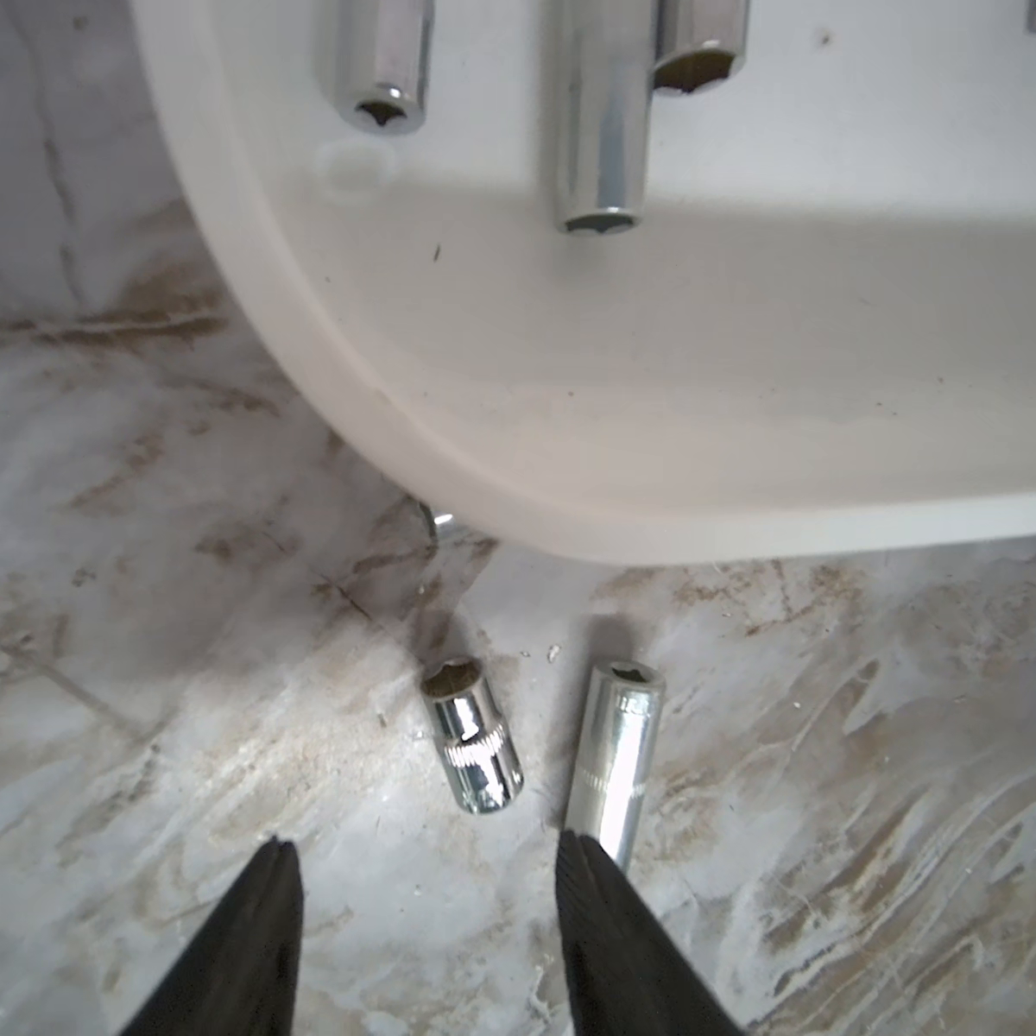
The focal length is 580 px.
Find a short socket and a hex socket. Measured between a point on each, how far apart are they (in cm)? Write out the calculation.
Short socket: pixel (473, 739), depth ≈ 12.2 cm
Hex socket: pixel (628, 688), depth ≈ 12.9 cm
Difference across the image ≈ 3.6 cm
Depth difference = 12.9 − 12.2 = 0.7 cm
Total distance = √(difference across the image² + depth difference²) = √(3.6² + 0.7²) = 3.7 cm
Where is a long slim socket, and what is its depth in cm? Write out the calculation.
Position in the image: (606, 62)
Opposite edges: (558, 115), (648, 117)
Span in the image = √((648 − 558)² + (117 − 115)²) = 90 px
True span ≈ 1.6 cm
Distance = focal length × true span ÷ span in the image = 580 × 1.6 ÷ 90 = 10.3 cm
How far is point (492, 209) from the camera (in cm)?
11.3
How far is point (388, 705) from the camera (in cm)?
13.3
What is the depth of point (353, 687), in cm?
13.0
